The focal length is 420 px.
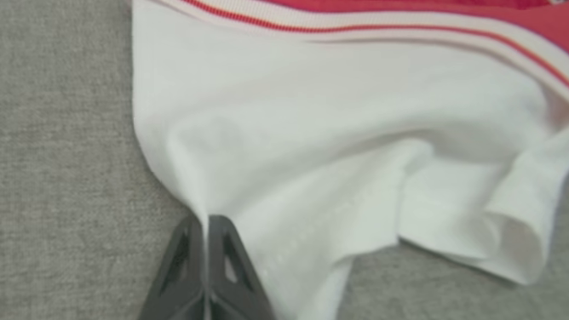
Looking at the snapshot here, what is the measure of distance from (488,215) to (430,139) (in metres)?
0.025

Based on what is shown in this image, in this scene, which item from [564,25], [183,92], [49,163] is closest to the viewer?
[49,163]

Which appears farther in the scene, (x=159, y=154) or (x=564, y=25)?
(x=564, y=25)

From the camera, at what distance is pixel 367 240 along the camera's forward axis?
0.316 feet

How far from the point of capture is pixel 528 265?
113mm

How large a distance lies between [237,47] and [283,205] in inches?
2.27

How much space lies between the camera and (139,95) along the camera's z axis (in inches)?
4.54

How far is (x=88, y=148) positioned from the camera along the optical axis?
0.104m

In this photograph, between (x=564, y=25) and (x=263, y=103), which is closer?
(x=263, y=103)

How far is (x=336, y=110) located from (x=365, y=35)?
36mm

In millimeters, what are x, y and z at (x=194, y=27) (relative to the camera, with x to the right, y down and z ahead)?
(-29, -43, 136)

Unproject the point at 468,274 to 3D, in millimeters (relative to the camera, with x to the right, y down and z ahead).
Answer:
(47, 30, 114)

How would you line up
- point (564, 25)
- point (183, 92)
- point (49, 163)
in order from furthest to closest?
point (564, 25), point (183, 92), point (49, 163)

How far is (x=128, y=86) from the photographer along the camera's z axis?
0.120m

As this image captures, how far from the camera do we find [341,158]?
0.113 metres

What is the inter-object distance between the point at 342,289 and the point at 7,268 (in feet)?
0.241

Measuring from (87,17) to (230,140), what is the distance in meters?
0.073

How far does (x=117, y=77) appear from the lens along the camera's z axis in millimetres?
122

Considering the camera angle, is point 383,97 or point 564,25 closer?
point 383,97

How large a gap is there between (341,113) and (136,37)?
0.067 m

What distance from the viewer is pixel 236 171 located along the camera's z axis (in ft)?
0.343

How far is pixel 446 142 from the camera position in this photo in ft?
0.403

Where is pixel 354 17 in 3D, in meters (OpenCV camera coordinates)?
(0.022, -0.047, 0.146)
